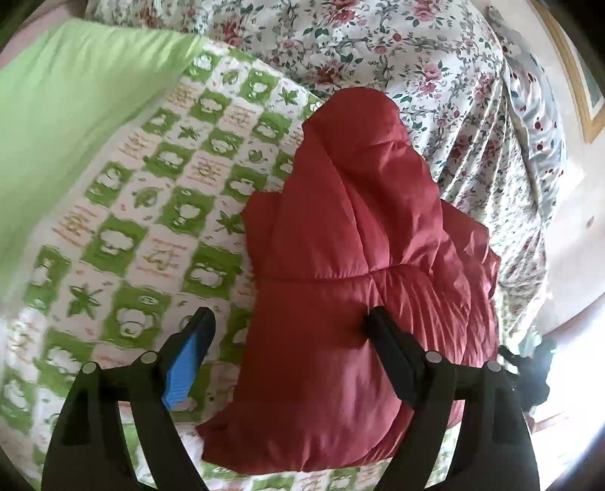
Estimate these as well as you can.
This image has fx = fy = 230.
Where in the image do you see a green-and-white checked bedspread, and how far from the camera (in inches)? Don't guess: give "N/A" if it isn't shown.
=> (x=151, y=211), 6.3 inches
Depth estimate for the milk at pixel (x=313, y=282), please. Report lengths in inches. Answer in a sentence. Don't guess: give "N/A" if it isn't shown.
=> N/A
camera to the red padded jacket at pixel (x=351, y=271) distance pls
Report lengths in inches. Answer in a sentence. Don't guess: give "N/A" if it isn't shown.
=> By my estimate, the red padded jacket at pixel (x=351, y=271) is 4.8 inches from the camera.
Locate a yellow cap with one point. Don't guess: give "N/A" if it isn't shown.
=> N/A
